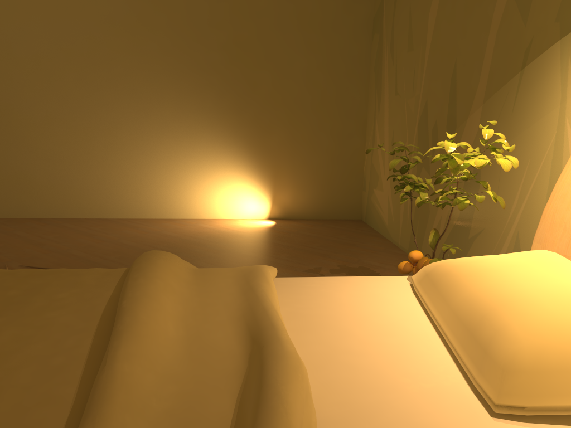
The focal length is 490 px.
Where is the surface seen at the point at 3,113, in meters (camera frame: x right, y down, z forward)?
(-2.34, -0.83, 4.10)

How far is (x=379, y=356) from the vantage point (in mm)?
1171

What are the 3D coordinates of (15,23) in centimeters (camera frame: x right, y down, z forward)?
(-217, -153, 398)

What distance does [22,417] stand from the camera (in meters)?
0.83

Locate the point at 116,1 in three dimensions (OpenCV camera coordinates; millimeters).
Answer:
(-1385, -1737, 4047)

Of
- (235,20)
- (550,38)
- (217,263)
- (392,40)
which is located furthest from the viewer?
(235,20)

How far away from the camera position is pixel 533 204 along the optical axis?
6.97ft

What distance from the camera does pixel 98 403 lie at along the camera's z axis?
2.57 feet

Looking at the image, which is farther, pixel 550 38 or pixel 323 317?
pixel 550 38

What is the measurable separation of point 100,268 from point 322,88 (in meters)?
3.21

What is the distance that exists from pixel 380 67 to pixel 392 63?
31cm

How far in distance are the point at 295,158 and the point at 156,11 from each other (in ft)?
5.56

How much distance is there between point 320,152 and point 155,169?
4.87 feet

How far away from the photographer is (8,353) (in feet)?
3.45

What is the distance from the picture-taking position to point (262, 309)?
1215mm

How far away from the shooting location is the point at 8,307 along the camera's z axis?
129 centimetres

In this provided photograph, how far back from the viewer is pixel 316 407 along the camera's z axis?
0.96 meters

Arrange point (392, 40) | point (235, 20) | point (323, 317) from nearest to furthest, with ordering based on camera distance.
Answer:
1. point (323, 317)
2. point (392, 40)
3. point (235, 20)

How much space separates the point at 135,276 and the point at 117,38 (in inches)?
131

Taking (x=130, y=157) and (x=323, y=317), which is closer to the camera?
(x=323, y=317)

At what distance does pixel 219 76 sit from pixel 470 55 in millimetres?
2272

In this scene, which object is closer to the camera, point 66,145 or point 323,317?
point 323,317

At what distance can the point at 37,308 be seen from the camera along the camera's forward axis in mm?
1293
